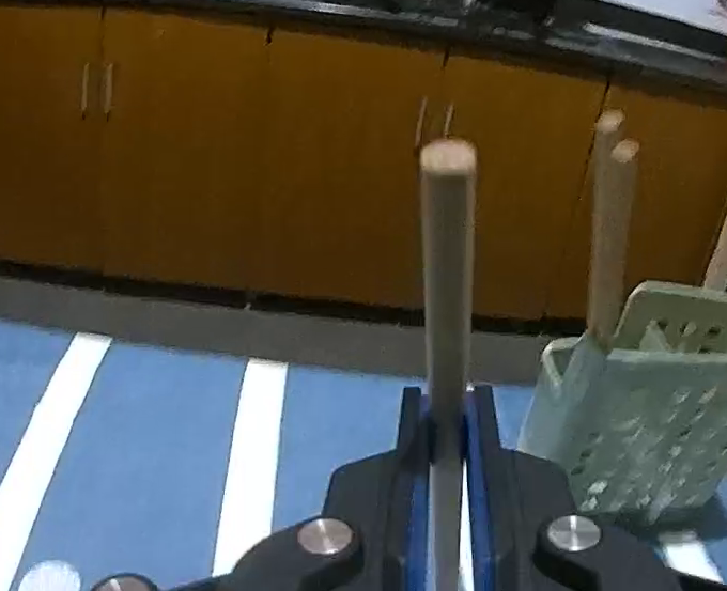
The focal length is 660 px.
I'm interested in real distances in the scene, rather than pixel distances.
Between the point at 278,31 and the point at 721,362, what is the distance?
1.229 meters

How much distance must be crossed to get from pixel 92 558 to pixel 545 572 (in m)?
0.306

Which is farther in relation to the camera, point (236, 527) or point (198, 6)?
point (198, 6)

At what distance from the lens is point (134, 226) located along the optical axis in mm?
1540

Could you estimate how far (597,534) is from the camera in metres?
0.077

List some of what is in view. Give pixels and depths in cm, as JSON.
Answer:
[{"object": "green holder", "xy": [648, 406], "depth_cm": 30.4}, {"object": "blue striped table", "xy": [151, 470], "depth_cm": 37.1}]

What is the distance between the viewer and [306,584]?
7.3 cm

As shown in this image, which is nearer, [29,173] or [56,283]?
[29,173]

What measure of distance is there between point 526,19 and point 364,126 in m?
0.515

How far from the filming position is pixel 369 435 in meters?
0.427

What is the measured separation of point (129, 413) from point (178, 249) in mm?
1222

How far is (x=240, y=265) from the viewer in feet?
5.266

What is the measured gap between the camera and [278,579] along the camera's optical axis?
7.3 cm

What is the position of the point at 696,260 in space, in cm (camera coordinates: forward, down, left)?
(160.3, -8.6, -89.0)

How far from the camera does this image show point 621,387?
29.3cm

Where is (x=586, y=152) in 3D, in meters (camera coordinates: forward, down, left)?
(1.451, -0.335, -0.519)

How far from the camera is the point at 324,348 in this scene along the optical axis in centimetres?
157.7
